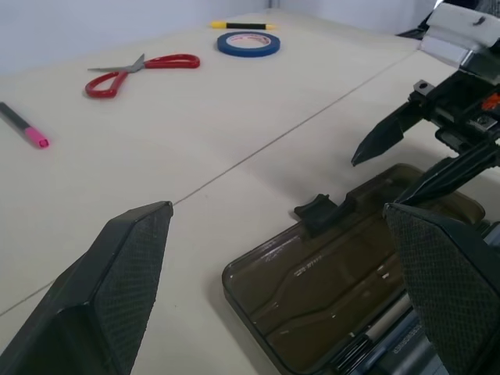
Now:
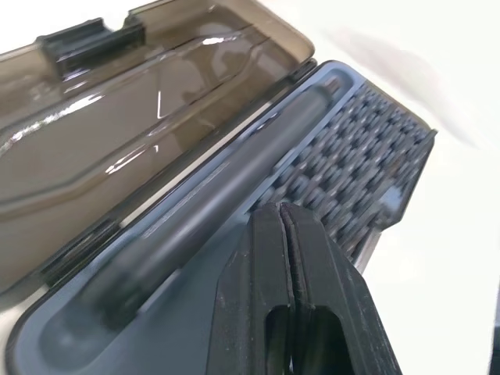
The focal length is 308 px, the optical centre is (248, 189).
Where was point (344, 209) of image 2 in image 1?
out of view
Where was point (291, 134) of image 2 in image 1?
out of view
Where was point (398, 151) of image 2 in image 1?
out of view
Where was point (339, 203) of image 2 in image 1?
out of view
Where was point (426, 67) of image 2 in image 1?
out of view
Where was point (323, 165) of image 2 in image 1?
out of view
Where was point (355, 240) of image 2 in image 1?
out of view
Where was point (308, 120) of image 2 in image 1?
out of view
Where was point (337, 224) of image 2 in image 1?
out of view
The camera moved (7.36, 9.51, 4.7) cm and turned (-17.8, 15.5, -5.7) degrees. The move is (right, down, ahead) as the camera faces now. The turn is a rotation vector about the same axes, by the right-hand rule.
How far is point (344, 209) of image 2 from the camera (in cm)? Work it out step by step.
Match in image 1: out of view, so can't triangulate
Depth ≈ 13.0 cm
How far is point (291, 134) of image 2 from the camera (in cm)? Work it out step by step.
Match in image 1: out of view, so can't triangulate
Depth ≈ 13.5 cm
